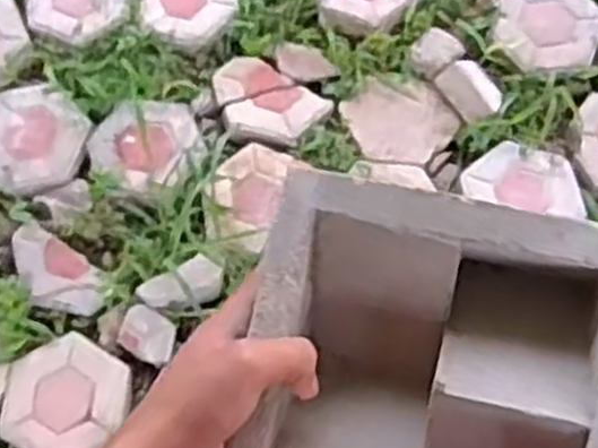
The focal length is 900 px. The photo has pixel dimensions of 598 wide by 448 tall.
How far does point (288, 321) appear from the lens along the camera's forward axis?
48.2 cm

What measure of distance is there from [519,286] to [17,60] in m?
1.404

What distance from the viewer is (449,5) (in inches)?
68.29

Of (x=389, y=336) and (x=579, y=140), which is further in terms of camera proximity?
(x=579, y=140)

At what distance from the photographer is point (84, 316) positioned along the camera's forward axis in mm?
1535

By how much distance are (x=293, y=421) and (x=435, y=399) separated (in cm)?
8.0

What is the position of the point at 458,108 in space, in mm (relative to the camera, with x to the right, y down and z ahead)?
(294, -216, 1658)

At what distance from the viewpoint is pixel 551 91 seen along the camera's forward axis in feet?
5.387

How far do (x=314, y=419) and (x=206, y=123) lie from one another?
1221 mm

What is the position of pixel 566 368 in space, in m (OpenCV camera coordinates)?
(0.139, 0.074, 0.473)

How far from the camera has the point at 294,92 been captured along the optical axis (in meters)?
1.677

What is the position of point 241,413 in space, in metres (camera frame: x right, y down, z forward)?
(-0.029, 0.093, 0.451)

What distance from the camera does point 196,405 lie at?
438 millimetres

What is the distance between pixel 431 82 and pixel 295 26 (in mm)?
282

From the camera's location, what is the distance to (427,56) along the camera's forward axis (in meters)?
1.691

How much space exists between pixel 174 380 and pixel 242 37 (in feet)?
4.391

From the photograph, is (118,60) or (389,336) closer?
(389,336)

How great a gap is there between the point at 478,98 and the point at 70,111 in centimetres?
75.3

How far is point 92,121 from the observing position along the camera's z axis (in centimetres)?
165.6

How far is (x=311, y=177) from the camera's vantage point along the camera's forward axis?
1.590 feet
